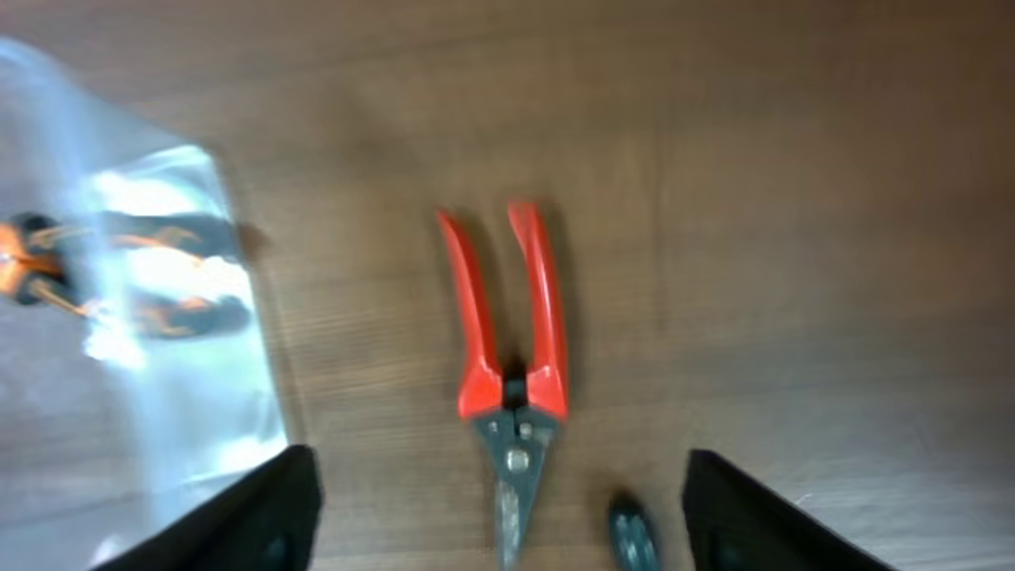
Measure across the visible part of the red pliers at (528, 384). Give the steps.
Real span ≈ 4.9 cm
Endpoints: (460, 391), (567, 381)
Span in the image = √((567 - 460)² + (391 - 381)²) = 107 px
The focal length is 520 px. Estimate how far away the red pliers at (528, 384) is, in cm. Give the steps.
Distance = focal length · real span / span in the image = 520 · 4.9 / 107 = 23.8 cm
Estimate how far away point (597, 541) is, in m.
0.249
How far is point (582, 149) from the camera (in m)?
0.238
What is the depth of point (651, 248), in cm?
24.0
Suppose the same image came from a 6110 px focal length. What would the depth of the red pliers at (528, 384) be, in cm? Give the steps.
Distance = focal length · real span / span in the image = 6110 · 4.9 / 107 = 279.8 cm
